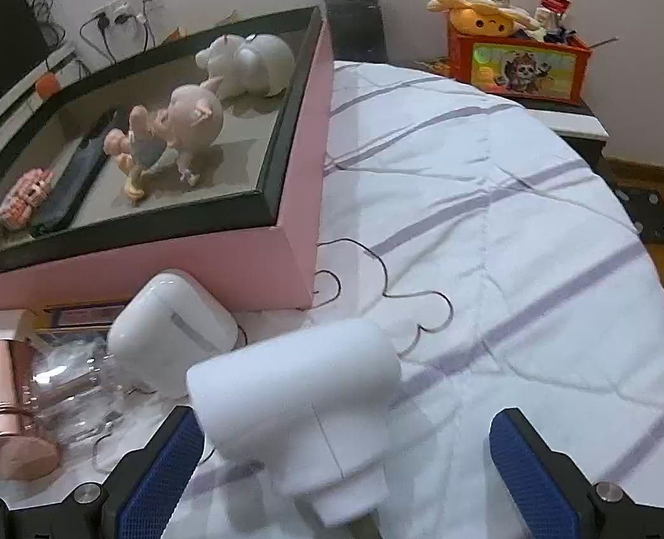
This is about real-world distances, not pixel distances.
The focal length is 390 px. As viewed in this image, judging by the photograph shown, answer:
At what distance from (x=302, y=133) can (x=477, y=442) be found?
13.9cm

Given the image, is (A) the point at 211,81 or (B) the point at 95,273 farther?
(A) the point at 211,81

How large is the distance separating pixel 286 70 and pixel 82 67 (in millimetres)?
1216

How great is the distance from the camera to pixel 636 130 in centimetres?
97.8

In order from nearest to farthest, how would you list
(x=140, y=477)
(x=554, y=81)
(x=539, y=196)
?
(x=140, y=477) → (x=539, y=196) → (x=554, y=81)

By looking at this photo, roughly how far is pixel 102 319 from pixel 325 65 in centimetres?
20.6

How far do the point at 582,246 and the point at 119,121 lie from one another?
0.341 m

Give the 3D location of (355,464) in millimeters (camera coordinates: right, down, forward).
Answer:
(6, 49, 90)

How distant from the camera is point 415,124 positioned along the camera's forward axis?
0.713 ft

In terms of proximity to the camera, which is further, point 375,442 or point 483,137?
point 483,137

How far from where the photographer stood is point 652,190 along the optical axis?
107.2 cm

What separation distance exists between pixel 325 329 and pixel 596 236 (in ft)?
0.449

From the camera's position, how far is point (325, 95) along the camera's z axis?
0.233m

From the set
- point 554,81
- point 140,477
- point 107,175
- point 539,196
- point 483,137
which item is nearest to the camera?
point 140,477

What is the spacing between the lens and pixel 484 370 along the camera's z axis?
0.413 feet

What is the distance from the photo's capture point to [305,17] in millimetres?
258

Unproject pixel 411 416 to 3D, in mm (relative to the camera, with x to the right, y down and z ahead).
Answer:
(26, 48, 121)

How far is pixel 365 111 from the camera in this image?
237 mm

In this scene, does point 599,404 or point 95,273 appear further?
point 95,273

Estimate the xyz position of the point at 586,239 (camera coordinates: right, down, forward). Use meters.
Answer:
(0.115, -0.016, 0.151)

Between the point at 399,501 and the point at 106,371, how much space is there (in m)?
0.125

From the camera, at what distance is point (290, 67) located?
247mm

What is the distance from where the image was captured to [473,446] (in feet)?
0.363
